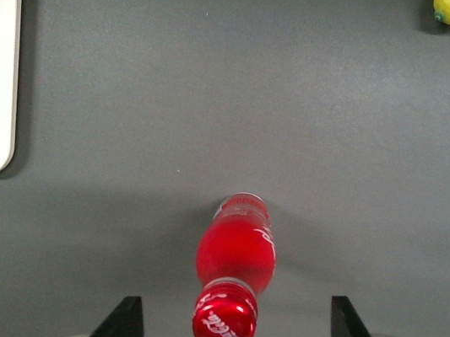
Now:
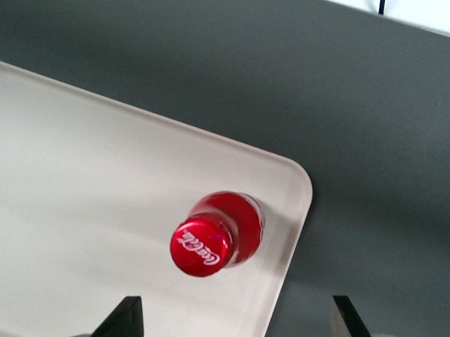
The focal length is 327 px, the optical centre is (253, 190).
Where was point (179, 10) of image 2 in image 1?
out of view
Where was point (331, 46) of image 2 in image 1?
out of view
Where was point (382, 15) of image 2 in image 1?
out of view
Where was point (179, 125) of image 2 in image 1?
out of view
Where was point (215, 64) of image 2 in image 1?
out of view
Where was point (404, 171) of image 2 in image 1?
out of view
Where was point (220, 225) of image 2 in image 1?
moved
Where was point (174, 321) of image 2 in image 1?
out of view
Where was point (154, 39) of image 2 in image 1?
out of view
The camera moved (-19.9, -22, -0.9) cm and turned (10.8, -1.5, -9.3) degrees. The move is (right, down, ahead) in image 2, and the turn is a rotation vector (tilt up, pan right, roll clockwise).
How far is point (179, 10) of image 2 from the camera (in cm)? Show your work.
Same point in image 1: out of view, so can't triangulate
Depth ≈ 33.7 cm
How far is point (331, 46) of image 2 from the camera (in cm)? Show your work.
Same point in image 1: out of view, so can't triangulate
Depth ≈ 33.2 cm
